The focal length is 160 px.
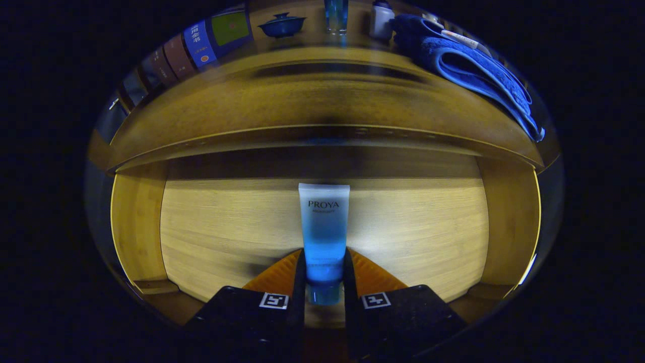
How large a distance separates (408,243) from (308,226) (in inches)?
3.97

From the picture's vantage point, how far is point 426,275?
5.31 inches

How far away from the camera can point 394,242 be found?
137 mm

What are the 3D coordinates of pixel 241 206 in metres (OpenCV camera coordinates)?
(-0.081, 0.020, 0.142)

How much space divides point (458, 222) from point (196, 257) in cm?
31.9

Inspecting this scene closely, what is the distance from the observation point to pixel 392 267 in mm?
137

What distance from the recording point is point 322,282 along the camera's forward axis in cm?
11.4

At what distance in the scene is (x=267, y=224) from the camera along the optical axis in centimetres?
14.1

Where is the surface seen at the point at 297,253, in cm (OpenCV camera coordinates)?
(-2.4, 6.3, 12.8)

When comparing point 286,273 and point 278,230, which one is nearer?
point 286,273

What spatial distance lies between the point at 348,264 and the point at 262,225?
3.38 inches

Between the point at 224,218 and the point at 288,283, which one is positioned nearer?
the point at 288,283

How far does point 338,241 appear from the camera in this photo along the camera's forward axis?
112 mm

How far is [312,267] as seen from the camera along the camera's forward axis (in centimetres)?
11.5

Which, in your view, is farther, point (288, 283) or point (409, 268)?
point (409, 268)

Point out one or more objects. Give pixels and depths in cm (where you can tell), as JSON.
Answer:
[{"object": "countertop", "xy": [312, 108]}, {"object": "open drawer", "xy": [227, 232], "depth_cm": 14.2}]

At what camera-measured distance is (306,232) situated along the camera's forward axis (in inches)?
4.41
